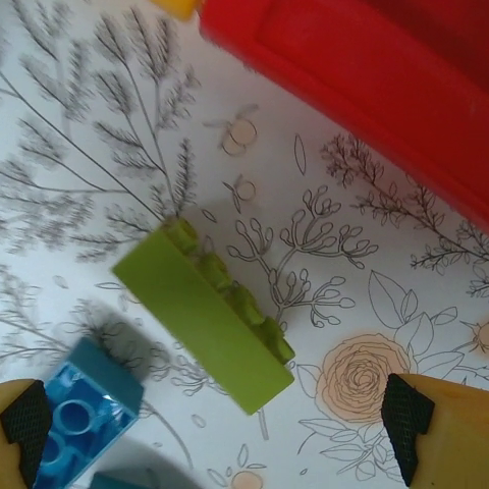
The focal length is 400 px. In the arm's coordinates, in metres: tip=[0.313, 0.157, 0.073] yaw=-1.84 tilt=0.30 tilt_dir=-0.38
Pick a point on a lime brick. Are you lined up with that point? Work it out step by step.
Lime brick: pixel (203, 315)
Going straight down, the gripper lands at: (211, 350)
Offset right in the image ≈ -0.002 m
Offset up in the image ≈ 0.011 m
Image right, in the arm's axes = (cos(yaw), sin(yaw)) = (cos(-1.84), sin(-1.84)) = (-0.266, -0.964)
Image up, in the arm's axes = (-sin(yaw), cos(yaw)) = (0.964, -0.266)
Move = offset right × image right + offset up × image up = -0.002 × (-0.266, -0.964) + 0.011 × (0.964, -0.266) = (0.011, -0.001) m
New position = tip + move = (0.313, 0.157) + (0.011, -0.001) = (0.324, 0.156) m
Distance to move = √(0.011² + (-0.001)²) = 0.011 m
Lined up (within 0.02 m)? 0.011 < 0.02, so yes
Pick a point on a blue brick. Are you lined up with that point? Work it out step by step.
Blue brick: pixel (75, 418)
Going straight down, the gripper lands at: (211, 350)
Offset right in the image ≈ -0.046 m
Offset up in the image ≈ -0.028 m
Image right, in the arm's axes = (cos(yaw), sin(yaw)) = (cos(-1.84), sin(-1.84)) = (-0.266, -0.964)
Image up, in the arm's axes = (-sin(yaw), cos(yaw)) = (0.964, -0.266)
Move = offset right × image right + offset up × image up = -0.046 × (-0.266, -0.964) + (-0.028) × (0.964, -0.266) = (-0.015, 0.052) m
New position = tip + move = (0.313, 0.157) + (-0.015, 0.052) = (0.298, 0.209) m
Distance to move = √((-0.015)² + 0.052²) = 0.054 m
Lined up (within 0.02 m)? 0.054 ≥ 0.02, so no
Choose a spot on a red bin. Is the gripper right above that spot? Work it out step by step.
Red bin: pixel (372, 93)
Going straight down, the gripper lands at: (211, 350)
Offset right in the image ≈ 0.041 m
Offset up in the image ≈ 0.072 m
Image right, in the arm's axes = (cos(yaw), sin(yaw)) = (cos(-1.84), sin(-1.84)) = (-0.266, -0.964)
Image up, in the arm's axes = (-sin(yaw), cos(yaw)) = (0.964, -0.266)
Move = offset right × image right + offset up × image up = 0.041 × (-0.266, -0.964) + 0.072 × (0.964, -0.266) = (0.059, -0.059) m
New position = tip + move = (0.313, 0.157) + (0.059, -0.059) = (0.372, 0.098) m
Distance to move = √(0.059² + (-0.059)²) = 0.083 m
Lined up (within 0.02 m)? 0.083 ≥ 0.02, so no
